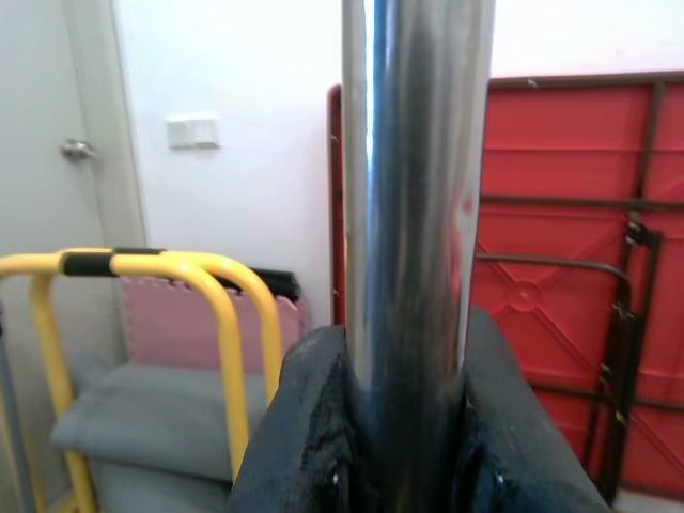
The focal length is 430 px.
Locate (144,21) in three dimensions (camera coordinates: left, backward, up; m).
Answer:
(0.510, -1.121, 0.598)

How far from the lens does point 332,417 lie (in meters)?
0.064

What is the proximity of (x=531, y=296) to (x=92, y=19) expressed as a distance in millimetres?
1285

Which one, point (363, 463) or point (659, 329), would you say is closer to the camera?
point (363, 463)

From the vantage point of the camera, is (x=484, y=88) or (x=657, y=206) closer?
(x=484, y=88)

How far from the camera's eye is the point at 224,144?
44.69 inches

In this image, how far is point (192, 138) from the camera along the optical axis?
1165 millimetres

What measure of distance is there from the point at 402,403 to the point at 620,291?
940 mm

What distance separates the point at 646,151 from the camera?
2.594 feet

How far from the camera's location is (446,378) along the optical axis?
0.064 metres

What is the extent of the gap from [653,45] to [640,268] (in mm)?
402

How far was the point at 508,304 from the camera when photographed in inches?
36.61

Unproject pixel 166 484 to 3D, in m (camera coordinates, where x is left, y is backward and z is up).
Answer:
(0.394, -0.975, -0.516)

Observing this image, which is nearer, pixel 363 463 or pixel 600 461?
pixel 363 463

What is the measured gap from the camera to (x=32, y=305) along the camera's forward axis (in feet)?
3.008

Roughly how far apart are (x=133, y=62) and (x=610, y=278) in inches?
49.72

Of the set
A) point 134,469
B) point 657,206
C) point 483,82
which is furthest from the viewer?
point 134,469

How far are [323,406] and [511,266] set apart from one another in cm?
91.3

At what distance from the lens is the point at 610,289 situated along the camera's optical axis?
86.0 centimetres

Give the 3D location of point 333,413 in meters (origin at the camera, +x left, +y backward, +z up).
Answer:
(0.001, -0.064, -0.024)

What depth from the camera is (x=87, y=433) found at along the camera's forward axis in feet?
3.060

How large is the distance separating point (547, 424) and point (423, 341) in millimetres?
21

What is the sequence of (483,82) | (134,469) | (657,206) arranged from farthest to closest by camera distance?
(134,469) → (657,206) → (483,82)
